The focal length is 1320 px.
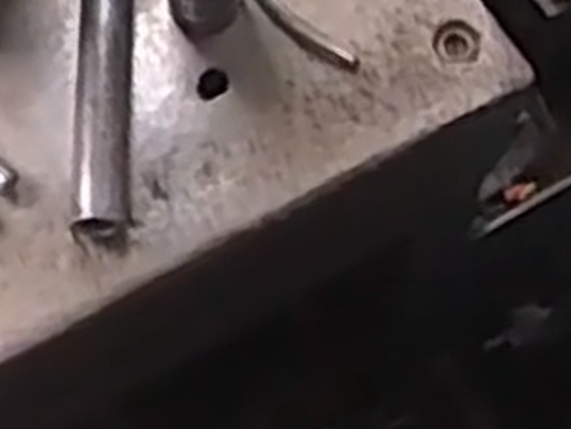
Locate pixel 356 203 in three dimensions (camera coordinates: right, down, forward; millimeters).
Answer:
(49, -8, 927)

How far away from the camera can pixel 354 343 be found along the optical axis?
0.91 m

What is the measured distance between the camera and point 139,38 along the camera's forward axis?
1.793 feet

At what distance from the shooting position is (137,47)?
54.4 centimetres

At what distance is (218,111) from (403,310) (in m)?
0.41

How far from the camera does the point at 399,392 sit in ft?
2.98

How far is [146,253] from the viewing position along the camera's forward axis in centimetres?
50.6

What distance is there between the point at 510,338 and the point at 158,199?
19.04 inches

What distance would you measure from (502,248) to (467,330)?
66 mm

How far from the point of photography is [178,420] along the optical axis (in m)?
0.91

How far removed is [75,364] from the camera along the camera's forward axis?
90.5 cm

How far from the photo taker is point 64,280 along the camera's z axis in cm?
50.1

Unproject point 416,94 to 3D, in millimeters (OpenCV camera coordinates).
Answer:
(53, -49, 539)

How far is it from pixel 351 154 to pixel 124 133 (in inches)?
3.55

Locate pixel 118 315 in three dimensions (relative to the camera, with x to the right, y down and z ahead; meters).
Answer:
(-0.115, 0.070, 0.914)

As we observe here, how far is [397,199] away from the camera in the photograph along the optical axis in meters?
0.93

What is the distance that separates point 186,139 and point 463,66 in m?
0.12

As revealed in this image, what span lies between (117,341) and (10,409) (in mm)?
84
